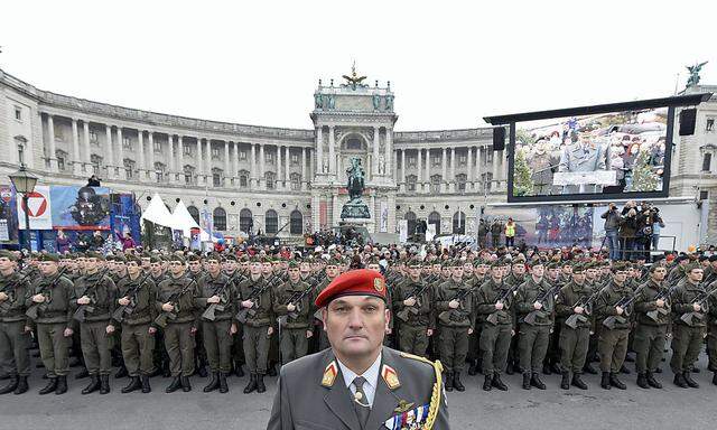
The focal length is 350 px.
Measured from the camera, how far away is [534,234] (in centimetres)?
2283

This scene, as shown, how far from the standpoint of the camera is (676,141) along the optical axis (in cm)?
4450

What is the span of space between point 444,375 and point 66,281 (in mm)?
7256

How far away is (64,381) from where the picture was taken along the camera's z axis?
20.9ft

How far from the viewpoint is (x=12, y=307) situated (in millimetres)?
6359

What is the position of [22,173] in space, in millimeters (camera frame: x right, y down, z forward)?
(-9392, -1176, 9922)

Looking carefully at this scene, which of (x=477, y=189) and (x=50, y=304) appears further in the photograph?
(x=477, y=189)

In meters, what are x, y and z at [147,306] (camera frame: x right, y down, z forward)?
(-3.88, 1.68, 6.52)

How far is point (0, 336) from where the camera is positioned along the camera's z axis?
6414 millimetres

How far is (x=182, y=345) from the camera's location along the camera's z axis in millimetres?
6508

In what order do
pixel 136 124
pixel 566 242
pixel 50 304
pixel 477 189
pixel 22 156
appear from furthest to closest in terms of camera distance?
1. pixel 477 189
2. pixel 136 124
3. pixel 22 156
4. pixel 566 242
5. pixel 50 304

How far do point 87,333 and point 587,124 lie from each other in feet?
81.3

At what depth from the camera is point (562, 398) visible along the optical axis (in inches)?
243

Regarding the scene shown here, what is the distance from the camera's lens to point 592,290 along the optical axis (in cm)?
698

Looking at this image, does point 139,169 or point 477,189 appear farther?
point 477,189

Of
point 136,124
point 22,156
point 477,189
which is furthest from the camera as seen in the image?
point 477,189

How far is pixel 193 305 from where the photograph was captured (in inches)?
261

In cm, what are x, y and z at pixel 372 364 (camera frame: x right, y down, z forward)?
(8, 82, 195)

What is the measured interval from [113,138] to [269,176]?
71.6 feet

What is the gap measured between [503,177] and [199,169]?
48.4 m

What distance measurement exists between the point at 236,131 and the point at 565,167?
159ft

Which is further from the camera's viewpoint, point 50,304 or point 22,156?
point 22,156

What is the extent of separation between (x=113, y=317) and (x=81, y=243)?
36.5 ft
